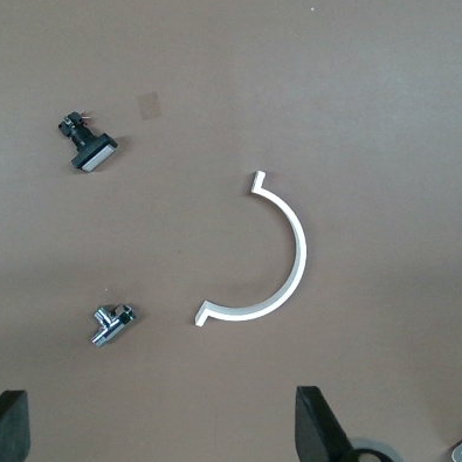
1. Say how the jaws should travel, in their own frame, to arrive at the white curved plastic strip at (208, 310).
Right 2.8 centimetres, down 6.9 centimetres, forward 37.0 centimetres
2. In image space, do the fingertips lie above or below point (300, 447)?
Above
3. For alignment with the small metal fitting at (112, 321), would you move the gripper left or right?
Left
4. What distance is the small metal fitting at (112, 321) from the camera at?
Roughly 53.7 centimetres
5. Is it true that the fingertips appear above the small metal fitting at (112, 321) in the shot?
No
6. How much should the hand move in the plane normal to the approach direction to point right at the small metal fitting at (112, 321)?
Left 8.5 centimetres, down 8.1 centimetres
